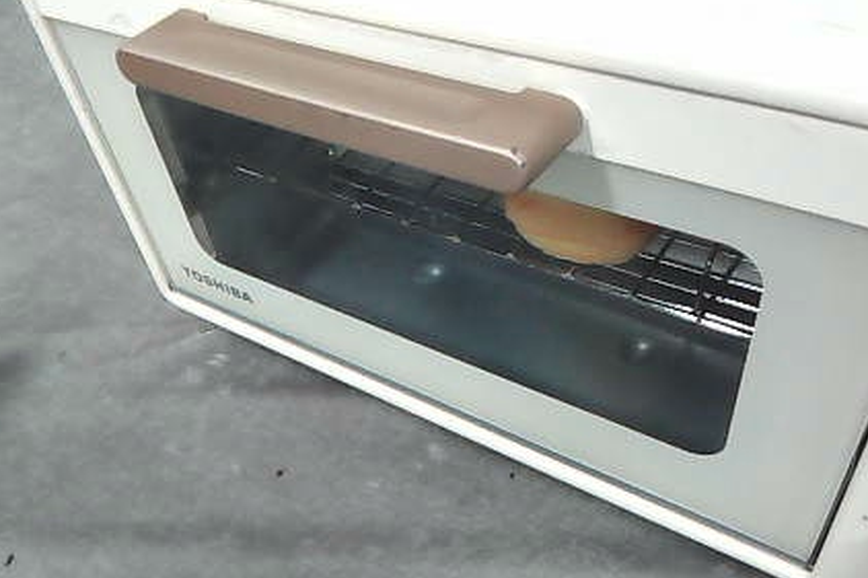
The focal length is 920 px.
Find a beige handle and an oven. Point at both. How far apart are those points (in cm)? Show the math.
Beige handle: pixel (490, 138), depth: about 21.1 cm
Oven: pixel (681, 214), depth: about 22.5 cm
Gap across the image: about 5.1 cm
Depth gap = 22.5 - 21.1 = 1.4 cm
Distance = sqrt(gap across the image^2 + depth gap^2) = sqrt(5.1^2 + 1.4^2) = 5.3 cm
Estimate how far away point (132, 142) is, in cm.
37.1
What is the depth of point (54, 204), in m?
0.552
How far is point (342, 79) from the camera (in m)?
0.241
